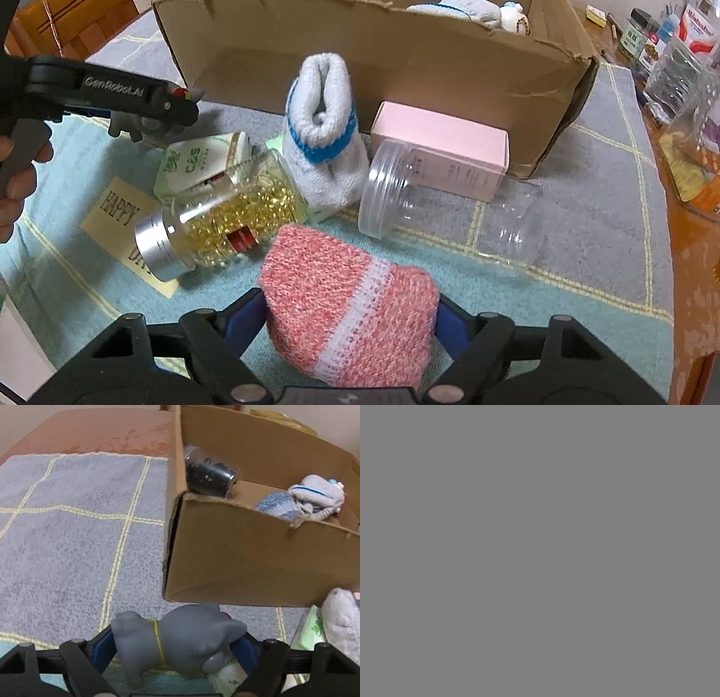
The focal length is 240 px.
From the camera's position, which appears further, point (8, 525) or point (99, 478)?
point (99, 478)

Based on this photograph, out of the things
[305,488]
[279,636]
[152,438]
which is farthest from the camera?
[152,438]

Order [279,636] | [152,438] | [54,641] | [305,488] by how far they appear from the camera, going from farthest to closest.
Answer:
[152,438], [305,488], [279,636], [54,641]

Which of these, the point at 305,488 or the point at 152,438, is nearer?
the point at 305,488

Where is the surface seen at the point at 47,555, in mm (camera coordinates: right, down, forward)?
(-128, 2, 208)

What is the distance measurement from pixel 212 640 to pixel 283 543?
0.071 m

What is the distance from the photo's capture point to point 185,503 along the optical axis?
0.396 ft

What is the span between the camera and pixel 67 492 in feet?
0.897

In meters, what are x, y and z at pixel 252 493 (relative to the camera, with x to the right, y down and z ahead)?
(0.104, -0.084, 0.329)

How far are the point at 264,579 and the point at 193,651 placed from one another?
0.263 feet

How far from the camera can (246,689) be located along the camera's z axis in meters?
0.060

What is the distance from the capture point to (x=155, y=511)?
27.1cm

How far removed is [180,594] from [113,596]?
5.5 cm

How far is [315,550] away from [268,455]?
8.85 inches

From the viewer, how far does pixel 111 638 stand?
0.121m

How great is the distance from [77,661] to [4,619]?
0.137 metres

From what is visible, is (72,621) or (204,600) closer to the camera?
(72,621)

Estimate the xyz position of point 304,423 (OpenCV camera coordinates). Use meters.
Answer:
(0.661, -0.702, 1.037)

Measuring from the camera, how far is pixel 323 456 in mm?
301

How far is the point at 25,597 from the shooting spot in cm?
17.4

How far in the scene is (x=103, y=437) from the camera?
40.8 centimetres

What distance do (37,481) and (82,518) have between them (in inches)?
4.69

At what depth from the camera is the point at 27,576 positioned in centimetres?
18.9
